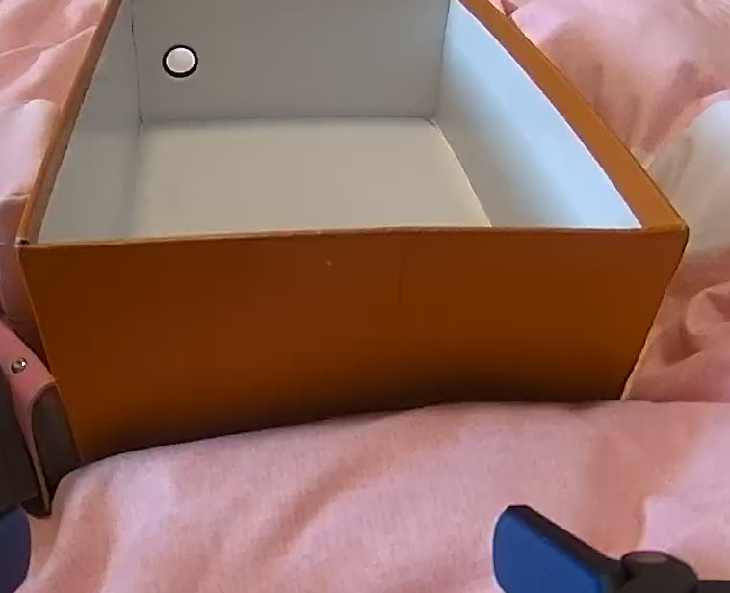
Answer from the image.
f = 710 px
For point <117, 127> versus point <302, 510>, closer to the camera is point <302, 510>.
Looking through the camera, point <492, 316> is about 242 millimeters away.
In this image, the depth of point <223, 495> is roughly 218 millimeters.
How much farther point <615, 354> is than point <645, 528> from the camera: 64 millimeters.
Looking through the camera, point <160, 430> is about 251 millimeters away.
